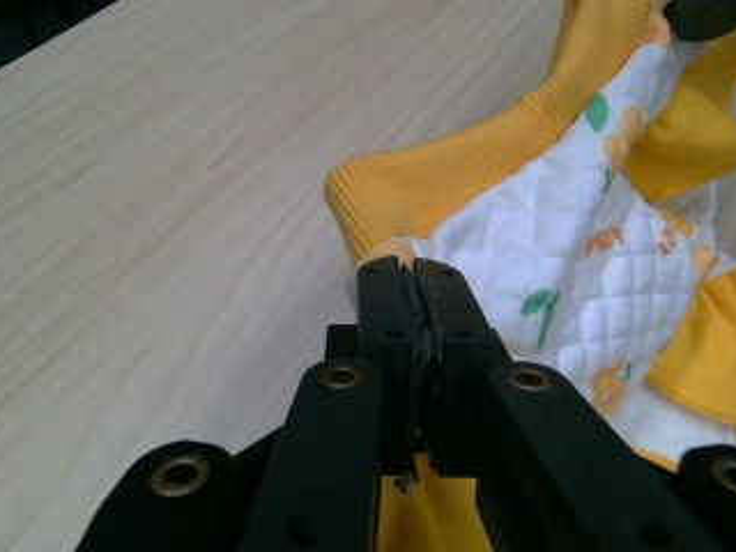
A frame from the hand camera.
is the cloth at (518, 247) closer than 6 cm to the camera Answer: Nope
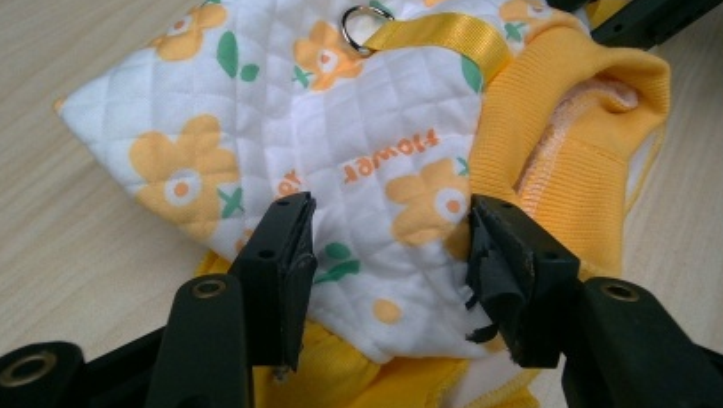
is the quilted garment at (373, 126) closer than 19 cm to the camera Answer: Yep
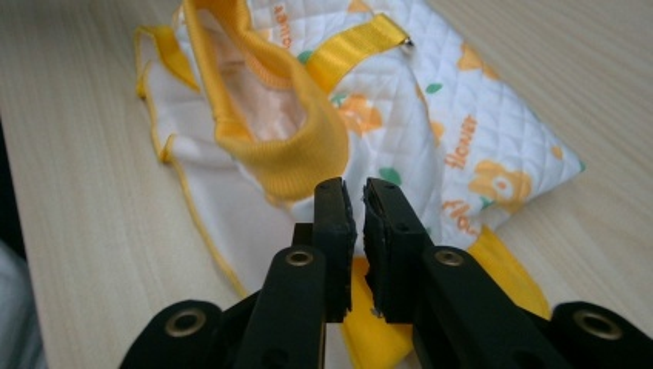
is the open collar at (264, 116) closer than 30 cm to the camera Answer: Yep
